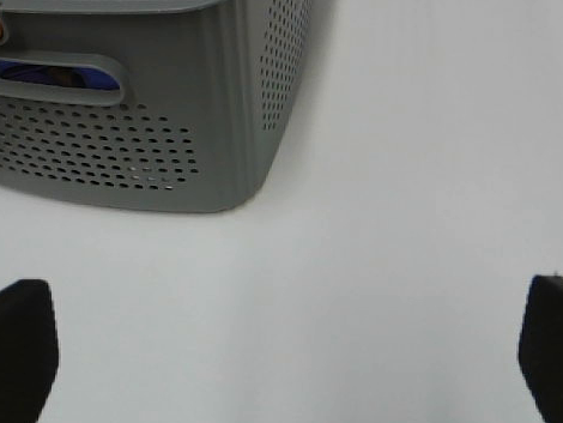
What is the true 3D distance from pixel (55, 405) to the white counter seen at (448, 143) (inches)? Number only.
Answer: 13.0
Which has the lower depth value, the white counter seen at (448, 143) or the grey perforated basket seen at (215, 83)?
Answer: grey perforated basket
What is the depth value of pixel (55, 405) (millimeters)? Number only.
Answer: 362
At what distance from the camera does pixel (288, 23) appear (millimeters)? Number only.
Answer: 404
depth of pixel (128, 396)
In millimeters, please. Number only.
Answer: 363
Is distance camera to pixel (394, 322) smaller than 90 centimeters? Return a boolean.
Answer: True
